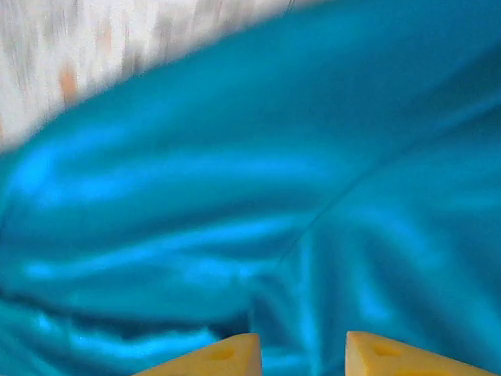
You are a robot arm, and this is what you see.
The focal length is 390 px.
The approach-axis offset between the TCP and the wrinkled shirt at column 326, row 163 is 9.5 cm.
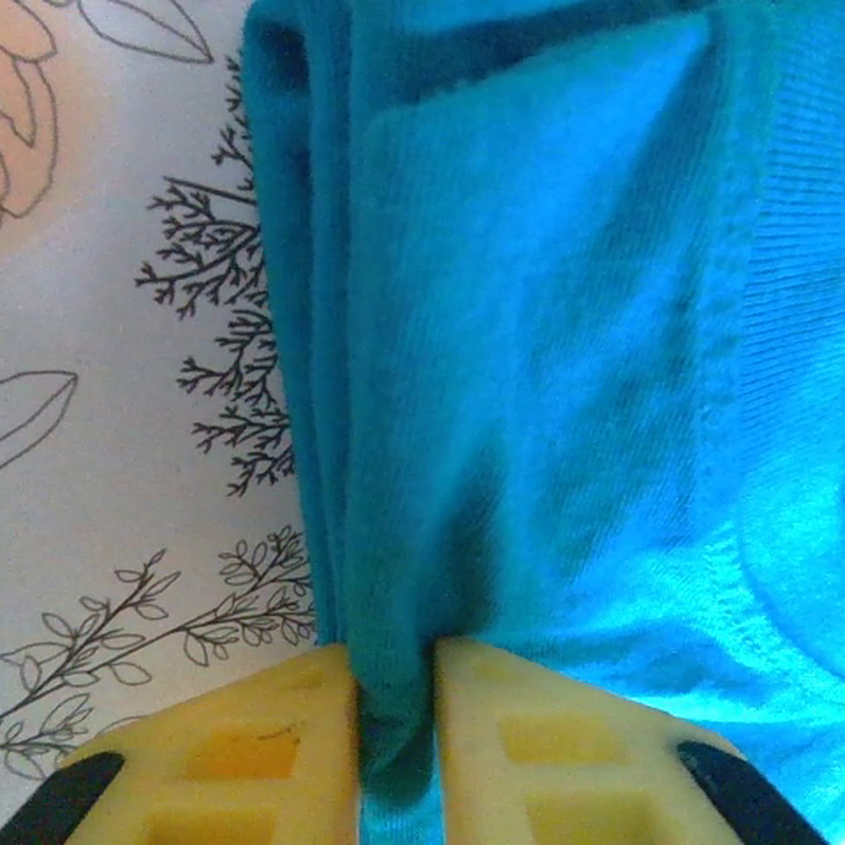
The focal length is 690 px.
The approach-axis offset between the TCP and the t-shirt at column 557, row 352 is 1.8 cm.
